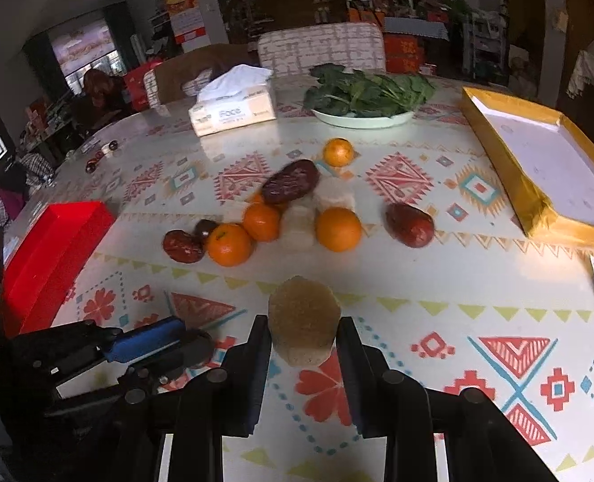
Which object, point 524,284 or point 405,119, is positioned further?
point 405,119

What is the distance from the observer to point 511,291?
161mm

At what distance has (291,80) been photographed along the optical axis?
0.584 metres

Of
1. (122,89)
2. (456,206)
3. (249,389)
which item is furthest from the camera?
(122,89)

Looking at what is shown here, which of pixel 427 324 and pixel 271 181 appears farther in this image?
pixel 271 181

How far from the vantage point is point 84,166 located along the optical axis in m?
0.550

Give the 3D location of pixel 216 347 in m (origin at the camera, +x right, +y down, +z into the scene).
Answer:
(-0.058, 0.076, 0.181)

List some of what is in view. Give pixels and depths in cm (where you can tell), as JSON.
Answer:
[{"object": "patterned tablecloth", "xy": [417, 266], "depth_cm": 19.5}, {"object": "red box", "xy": [52, 252]}, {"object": "yellow tray", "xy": [533, 212], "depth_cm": 17.3}]

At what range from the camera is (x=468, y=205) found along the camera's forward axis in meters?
0.227

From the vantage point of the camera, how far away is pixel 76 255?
0.854 ft

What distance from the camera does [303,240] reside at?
0.209 metres

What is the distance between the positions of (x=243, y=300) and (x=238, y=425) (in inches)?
5.63

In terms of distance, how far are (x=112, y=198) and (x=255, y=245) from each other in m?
0.300

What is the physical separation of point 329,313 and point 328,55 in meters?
0.884

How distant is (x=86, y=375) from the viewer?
0.567ft

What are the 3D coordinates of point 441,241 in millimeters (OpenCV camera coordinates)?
(120, -1, 206)

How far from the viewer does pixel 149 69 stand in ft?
6.817

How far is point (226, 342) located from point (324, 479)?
115 millimetres
